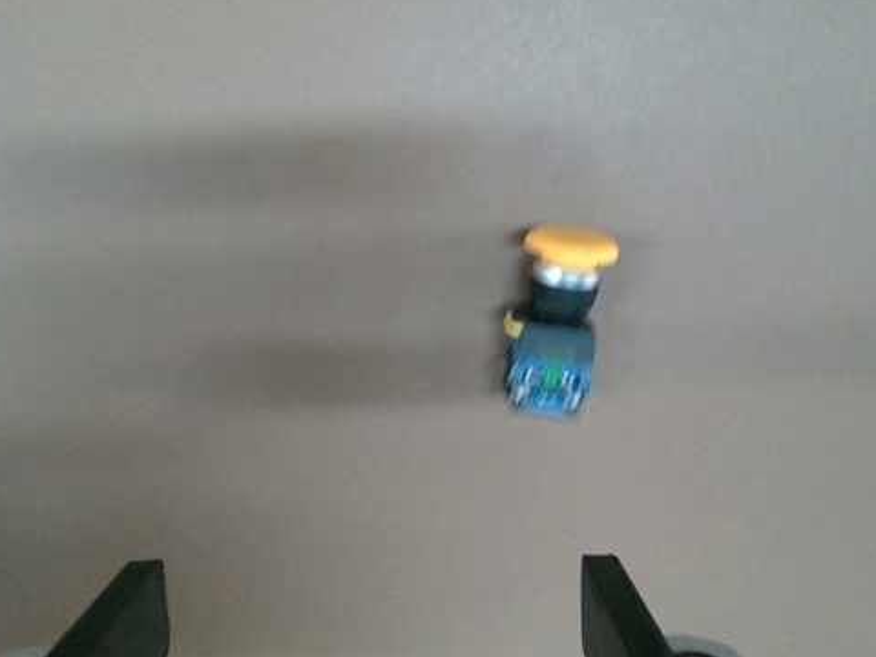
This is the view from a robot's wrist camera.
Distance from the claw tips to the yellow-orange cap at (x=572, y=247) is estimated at 18 cm.
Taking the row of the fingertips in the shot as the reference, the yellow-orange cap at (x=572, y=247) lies above it.
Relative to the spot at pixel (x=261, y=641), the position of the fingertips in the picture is higher.
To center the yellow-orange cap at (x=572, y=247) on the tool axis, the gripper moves 8 cm right and 7 cm up.
